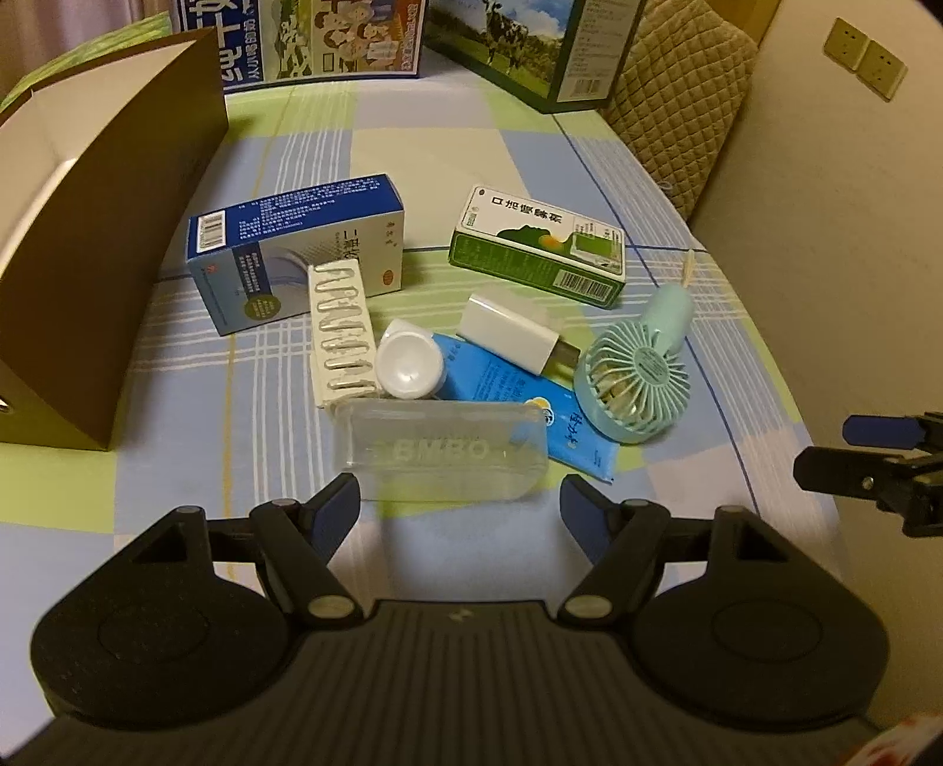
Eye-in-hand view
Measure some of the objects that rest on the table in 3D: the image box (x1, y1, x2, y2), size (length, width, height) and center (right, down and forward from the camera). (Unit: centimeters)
teal handheld fan: [573, 250, 694, 444], [14.4, 6.1, 4.1], [11.8, -1.9, 25.5] cm

